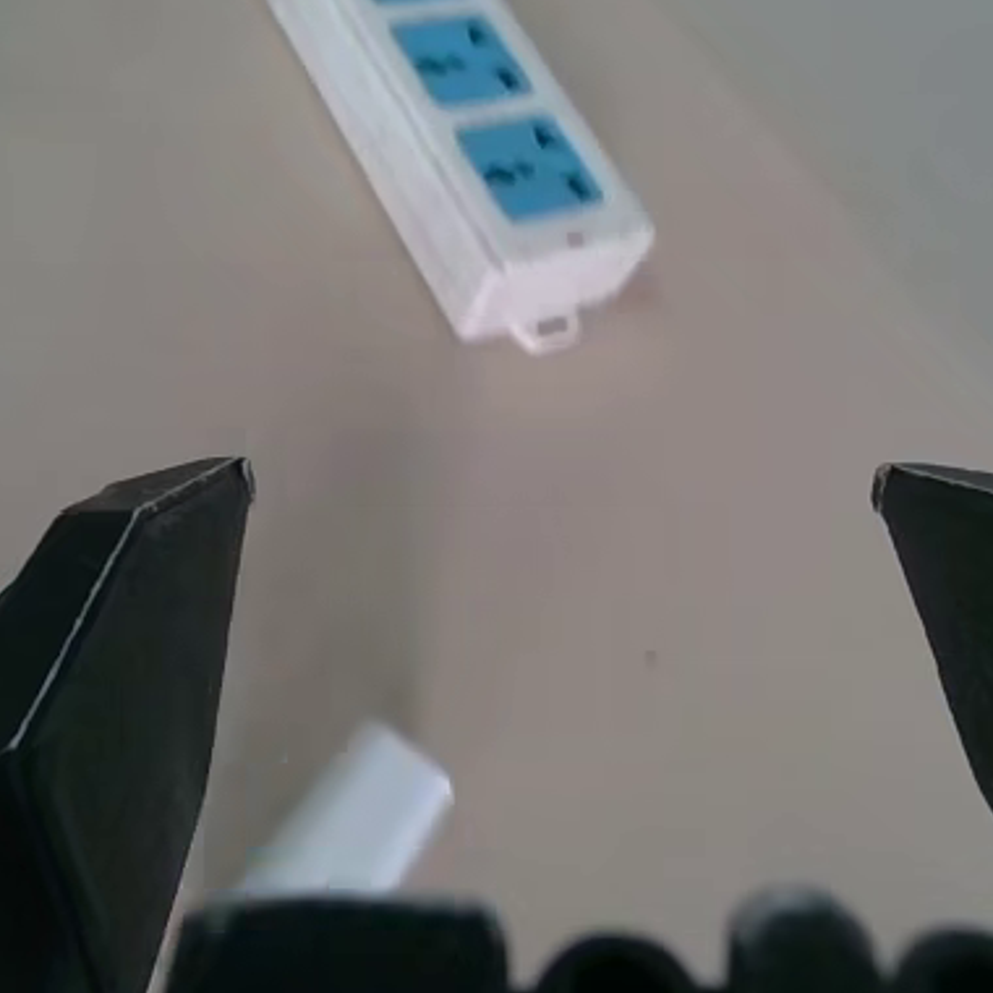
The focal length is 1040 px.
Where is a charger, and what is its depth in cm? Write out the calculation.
Position in the image: (346, 808)
Edge pixels: (298, 802), (398, 883)
Size in pixels = √((398 - 298)² + (883 - 802)²) = 129 px
True size ≈ 2.6 cm
Distance = focal length · true size / size in pixels = 1040 · 2.6 / 129 = 21.0 cm
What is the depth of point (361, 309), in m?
0.280
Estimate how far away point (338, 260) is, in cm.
28.6
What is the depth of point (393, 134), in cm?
28.2
